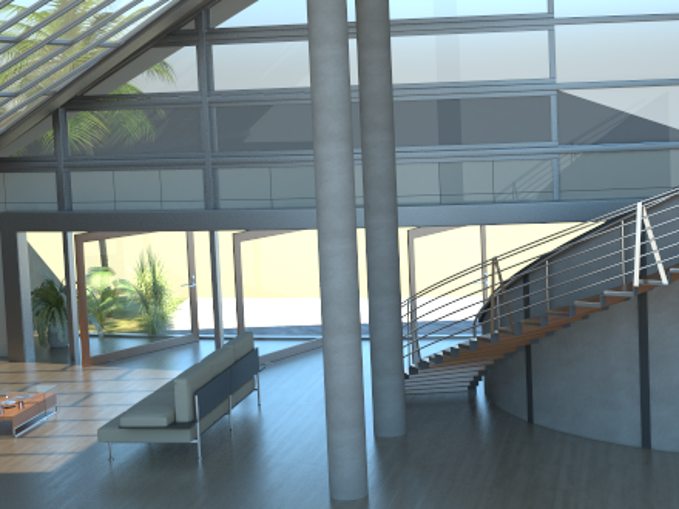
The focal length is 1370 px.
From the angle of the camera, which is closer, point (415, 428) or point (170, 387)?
point (415, 428)

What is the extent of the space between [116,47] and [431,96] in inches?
171

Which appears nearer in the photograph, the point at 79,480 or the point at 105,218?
the point at 79,480

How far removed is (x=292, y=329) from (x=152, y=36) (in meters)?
4.79

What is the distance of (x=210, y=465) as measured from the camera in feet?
48.8

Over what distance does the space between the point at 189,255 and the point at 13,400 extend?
511 centimetres

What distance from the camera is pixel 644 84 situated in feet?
60.9

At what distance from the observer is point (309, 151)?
19503mm

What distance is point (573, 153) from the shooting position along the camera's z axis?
18.8 meters

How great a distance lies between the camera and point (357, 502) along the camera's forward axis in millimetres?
13272

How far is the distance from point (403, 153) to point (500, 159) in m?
1.37

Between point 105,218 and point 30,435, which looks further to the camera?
point 105,218

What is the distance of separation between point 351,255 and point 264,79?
23.0 feet

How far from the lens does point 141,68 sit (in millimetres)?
20115

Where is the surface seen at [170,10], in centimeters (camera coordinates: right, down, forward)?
(-224, -326, 1833)

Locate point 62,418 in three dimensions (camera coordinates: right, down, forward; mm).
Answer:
(-3419, 2030, 17379)

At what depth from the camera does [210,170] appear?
19.9 m

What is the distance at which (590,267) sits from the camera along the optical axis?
48.3 ft

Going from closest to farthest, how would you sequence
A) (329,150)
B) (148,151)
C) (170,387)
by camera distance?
(329,150) → (170,387) → (148,151)

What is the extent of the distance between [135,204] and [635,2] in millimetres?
7812

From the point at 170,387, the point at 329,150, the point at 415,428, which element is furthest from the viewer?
the point at 170,387

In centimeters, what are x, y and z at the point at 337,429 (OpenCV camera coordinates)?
(-2, 168, 1328)

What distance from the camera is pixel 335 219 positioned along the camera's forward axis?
42.7 feet
